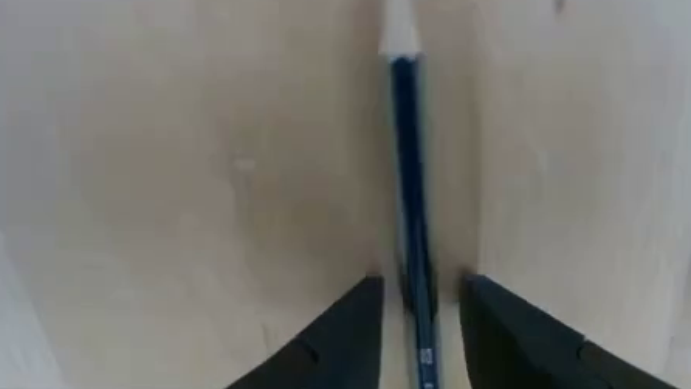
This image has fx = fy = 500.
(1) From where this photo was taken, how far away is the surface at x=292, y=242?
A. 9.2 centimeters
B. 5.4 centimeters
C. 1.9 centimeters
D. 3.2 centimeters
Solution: A.
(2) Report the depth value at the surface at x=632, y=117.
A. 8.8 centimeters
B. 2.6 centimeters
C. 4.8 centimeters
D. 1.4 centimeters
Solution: A.
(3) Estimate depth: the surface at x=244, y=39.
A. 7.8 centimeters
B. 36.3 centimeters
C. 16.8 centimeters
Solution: A.
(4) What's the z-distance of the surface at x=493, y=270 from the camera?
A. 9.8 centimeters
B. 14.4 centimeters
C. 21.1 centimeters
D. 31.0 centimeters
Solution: A.
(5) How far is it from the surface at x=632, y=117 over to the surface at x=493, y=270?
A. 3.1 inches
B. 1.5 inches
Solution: B.
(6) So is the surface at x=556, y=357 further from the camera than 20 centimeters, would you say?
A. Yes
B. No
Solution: B.
